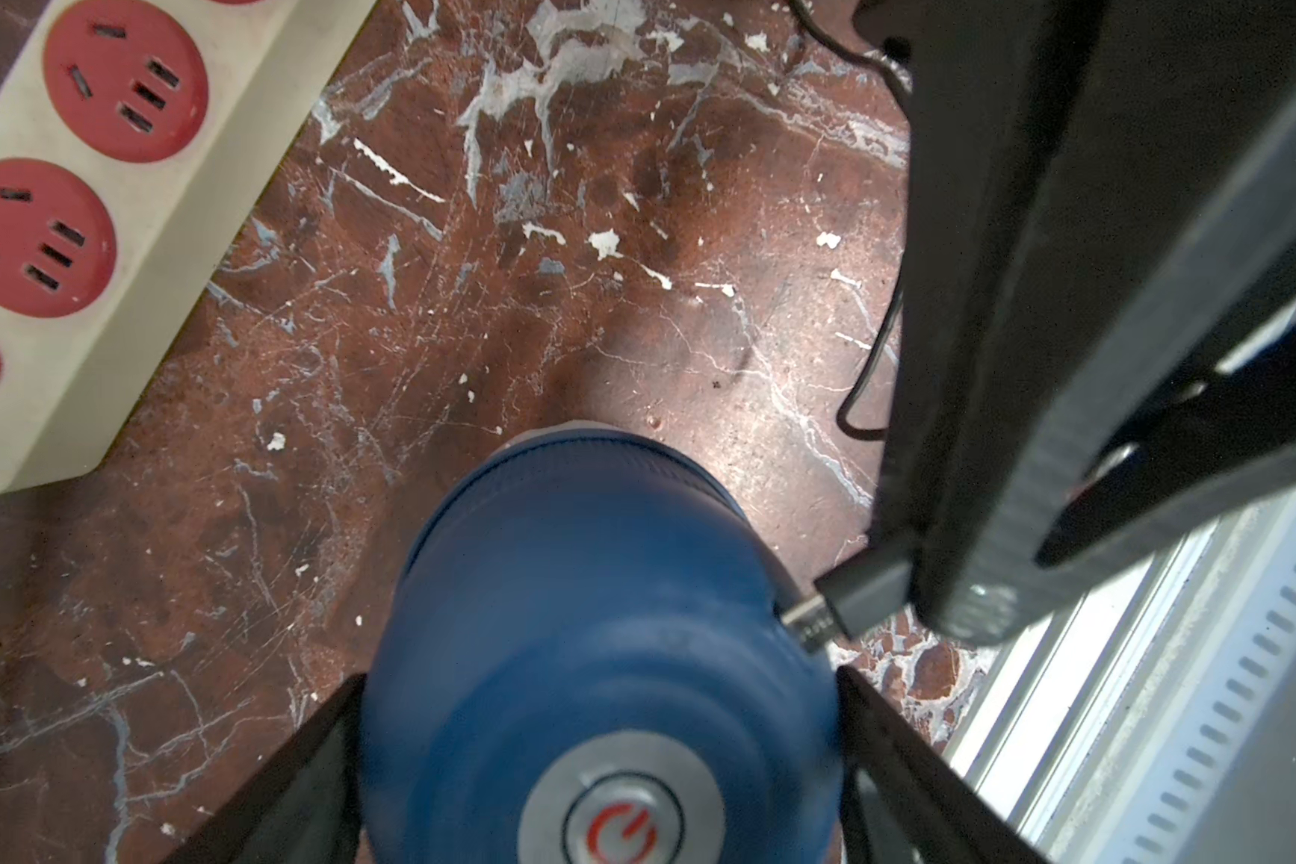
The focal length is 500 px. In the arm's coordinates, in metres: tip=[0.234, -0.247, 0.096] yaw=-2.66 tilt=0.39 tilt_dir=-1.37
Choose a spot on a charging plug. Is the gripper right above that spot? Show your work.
Charging plug: pixel (839, 600)
Going straight down, the gripper lands at: (594, 697)
Offset right in the image ≈ 0.032 m
Offset up in the image ≈ 0.027 m
Image right, in the arm's axes = (cos(yaw), sin(yaw)) = (cos(-2.66), sin(-2.66)) = (-0.886, -0.463)
Image up, in the arm's axes = (-sin(yaw), cos(yaw)) = (0.463, -0.886)
Move = offset right * image right + offset up * image up = 0.032 * (-0.886, -0.463) + 0.027 * (0.463, -0.886) = (-0.016, -0.039) m
Target = tip + move = (0.234, -0.247) + (-0.016, -0.039) = (0.218, -0.286) m
Length of the move = sqrt((-0.016)^2 + (-0.039)^2) = 0.042 m
Lined up (within 0.02 m)? 0.042 >= 0.02, so no
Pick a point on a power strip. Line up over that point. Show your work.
Power strip: pixel (35, 225)
Going straight down, the gripper lands at: (594, 697)
Offset right in the image ≈ -0.136 m
Offset up in the image ≈ 0.092 m
Image right, in the arm's axes = (cos(yaw), sin(yaw)) = (cos(-2.66), sin(-2.66)) = (-0.886, -0.463)
Image up, in the arm's axes = (-sin(yaw), cos(yaw)) = (0.463, -0.886)
Move = offset right * image right + offset up * image up = -0.136 * (-0.886, -0.463) + 0.092 * (0.463, -0.886) = (0.163, -0.019) m
Target = tip + move = (0.234, -0.247) + (0.163, -0.019) = (0.397, -0.266) m
Length of the move = sqrt(0.163^2 + (-0.019)^2) = 0.164 m
Lined up already (within 0.02 m)? 0.164 >= 0.02, so no
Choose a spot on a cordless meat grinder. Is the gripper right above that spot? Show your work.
Cordless meat grinder: pixel (601, 588)
Going straight down, the gripper lands at: (594, 697)
Offset right in the image ≈ -0.002 m
Offset up in the image ≈ 0.029 m
Image right, in the arm's axes = (cos(yaw), sin(yaw)) = (cos(-2.66), sin(-2.66)) = (-0.886, -0.463)
Image up, in the arm's axes = (-sin(yaw), cos(yaw)) = (0.463, -0.886)
Move = offset right * image right + offset up * image up = -0.002 * (-0.886, -0.463) + 0.029 * (0.463, -0.886) = (0.015, -0.025) m
Target = tip + move = (0.234, -0.247) + (0.015, -0.025) = (0.249, -0.272) m
Length of the move = sqrt(0.015^2 + (-0.025)^2) = 0.029 m
Lined up (within 0.02 m)? 0.029 >= 0.02, so no
